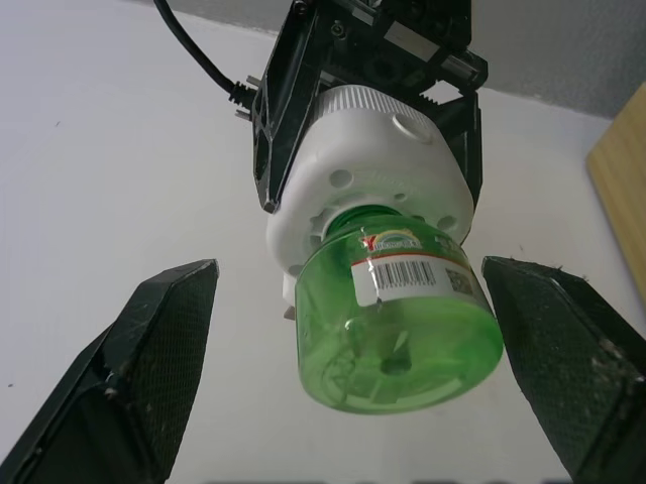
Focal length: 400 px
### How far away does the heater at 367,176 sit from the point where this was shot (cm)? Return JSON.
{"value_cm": 10.1}

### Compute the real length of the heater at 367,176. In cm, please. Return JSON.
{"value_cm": 9.3}

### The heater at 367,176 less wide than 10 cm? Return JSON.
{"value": true}

